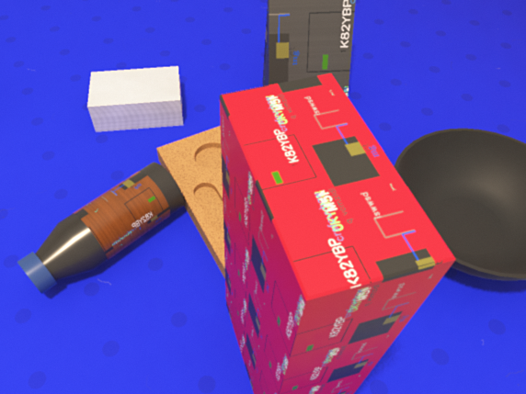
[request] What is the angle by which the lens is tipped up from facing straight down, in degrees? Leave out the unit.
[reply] 39
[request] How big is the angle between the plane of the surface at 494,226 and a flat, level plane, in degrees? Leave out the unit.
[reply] 0
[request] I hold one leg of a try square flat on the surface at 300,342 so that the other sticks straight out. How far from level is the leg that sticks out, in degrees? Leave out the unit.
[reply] 0
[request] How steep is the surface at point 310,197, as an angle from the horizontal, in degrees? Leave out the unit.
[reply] 0
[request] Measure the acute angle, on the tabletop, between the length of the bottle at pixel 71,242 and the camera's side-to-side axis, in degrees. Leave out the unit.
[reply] 46
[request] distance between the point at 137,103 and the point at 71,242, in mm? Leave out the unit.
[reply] 167
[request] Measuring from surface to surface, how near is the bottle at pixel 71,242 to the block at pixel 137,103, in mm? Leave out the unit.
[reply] 79
